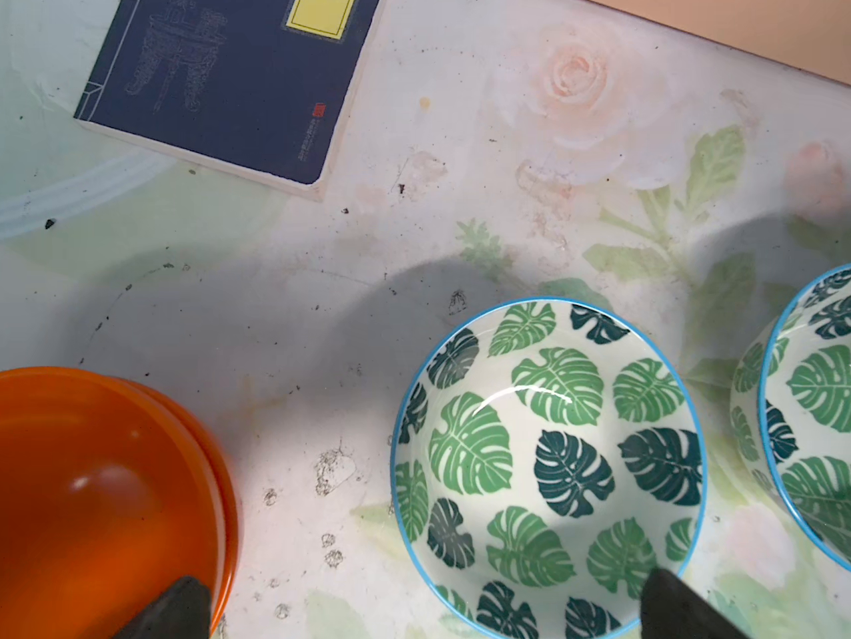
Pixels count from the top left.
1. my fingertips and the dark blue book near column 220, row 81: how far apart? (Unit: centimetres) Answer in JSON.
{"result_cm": 23}
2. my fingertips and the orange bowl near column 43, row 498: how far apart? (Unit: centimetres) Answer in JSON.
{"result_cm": 17}
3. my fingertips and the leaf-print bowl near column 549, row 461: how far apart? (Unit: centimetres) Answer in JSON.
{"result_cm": 14}
